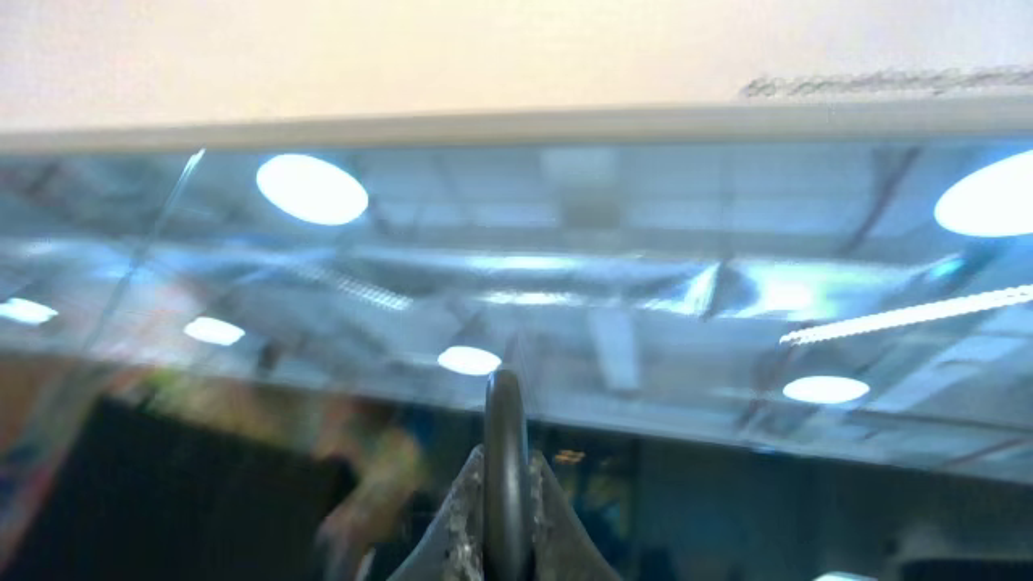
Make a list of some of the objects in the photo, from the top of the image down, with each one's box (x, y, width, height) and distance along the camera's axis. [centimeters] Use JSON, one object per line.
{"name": "round white ceiling light", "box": [935, 152, 98, 85], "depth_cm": 32.9}
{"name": "round white ceiling light", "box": [255, 153, 113, 73], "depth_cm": 44.4}
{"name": "round white ceiling light", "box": [184, 316, 61, 29], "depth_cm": 80.1}

